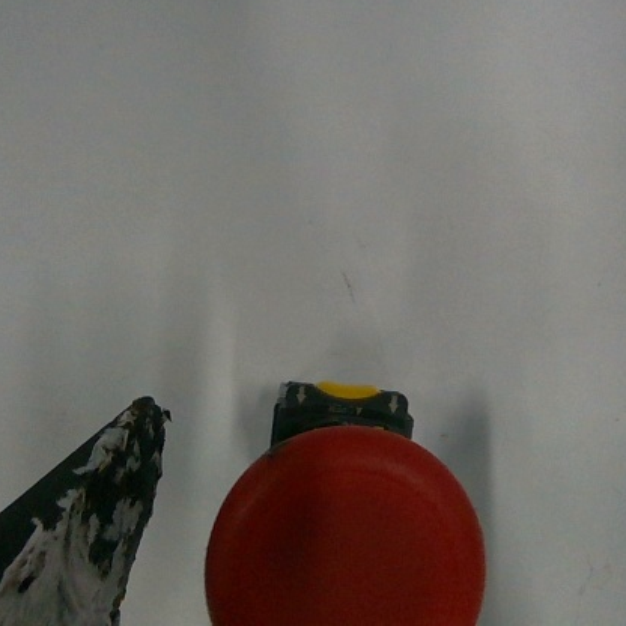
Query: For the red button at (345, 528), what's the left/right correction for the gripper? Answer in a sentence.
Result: Lining my fingers up with the red button at (345, 528) takes a sideways move of 1.2 centimetres left.
